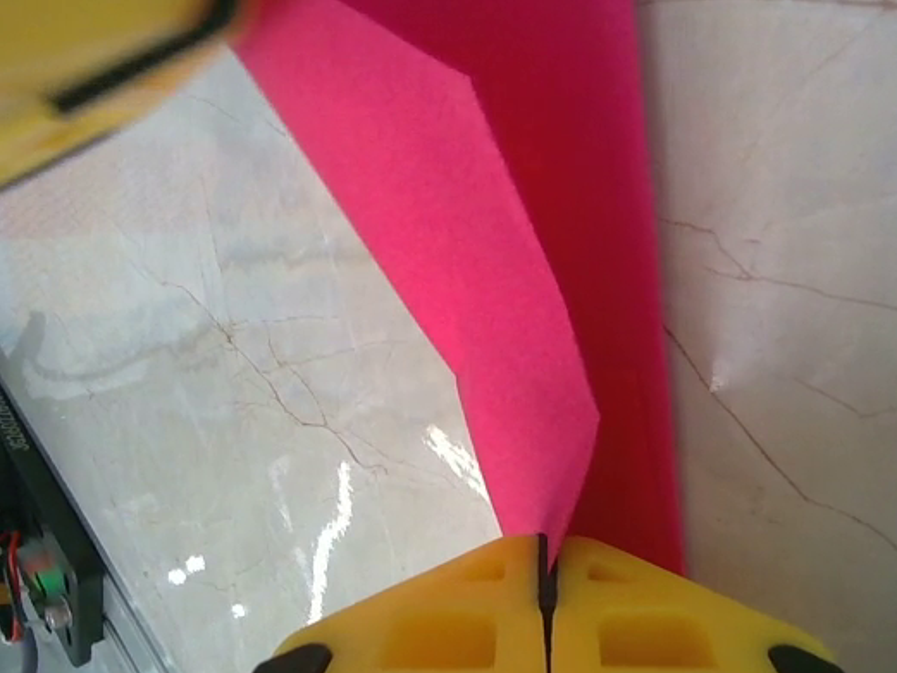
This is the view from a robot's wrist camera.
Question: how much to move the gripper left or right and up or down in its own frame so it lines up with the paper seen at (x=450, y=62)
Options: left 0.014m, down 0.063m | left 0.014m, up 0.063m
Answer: left 0.014m, up 0.063m

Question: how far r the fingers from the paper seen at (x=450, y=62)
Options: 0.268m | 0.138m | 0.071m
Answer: 0.071m

